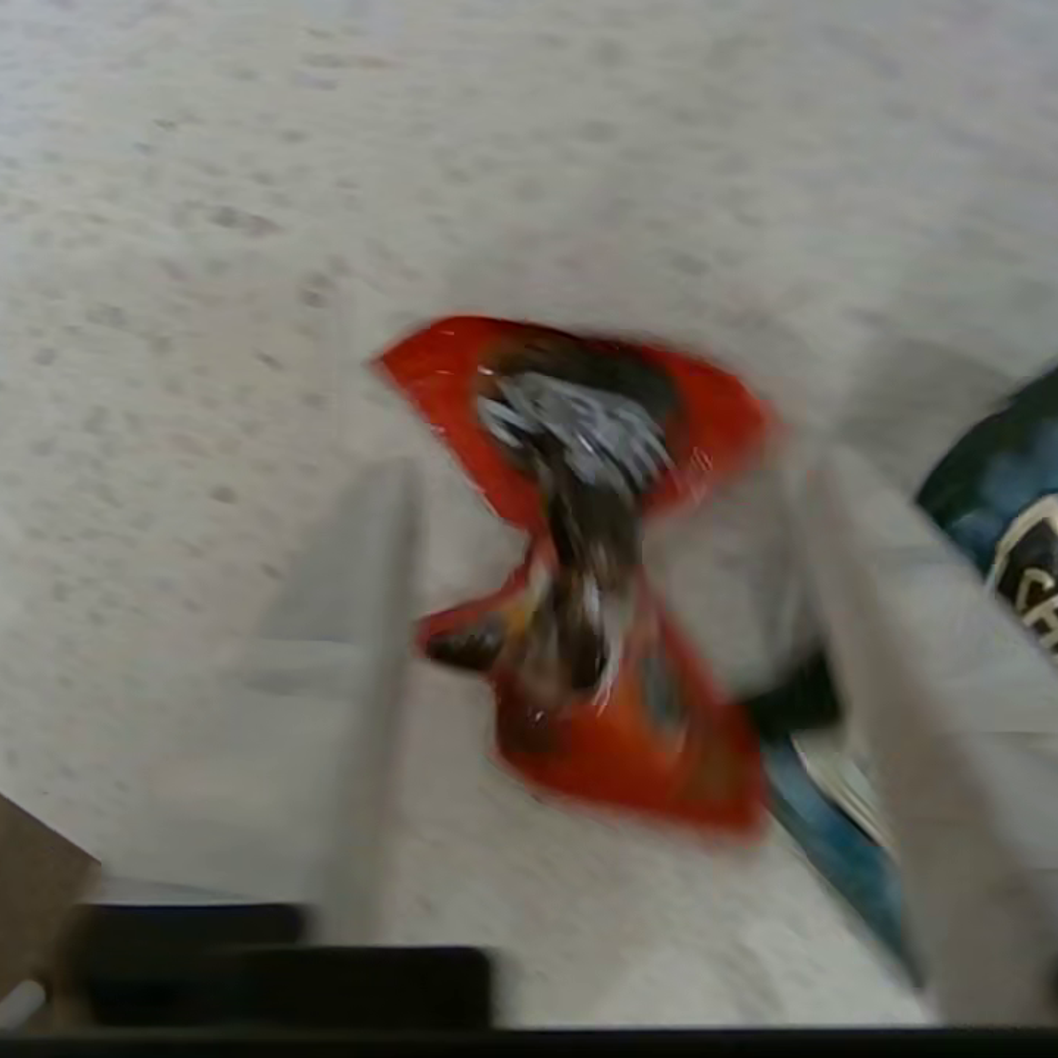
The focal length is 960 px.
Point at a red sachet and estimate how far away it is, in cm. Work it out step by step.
Location: (592, 428)
Edge pixels: (569, 793), (575, 335)
Apparent span = √((575 − 569)² + (793 − 335)²) = 458 px
Real span ≈ 6.9 cm
Distance from the camera = focal length × real span ÷ apparent span = 960 × 6.9 ÷ 458 = 14.5 cm
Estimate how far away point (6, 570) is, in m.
0.179
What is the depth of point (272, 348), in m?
0.161
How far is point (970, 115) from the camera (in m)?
0.134
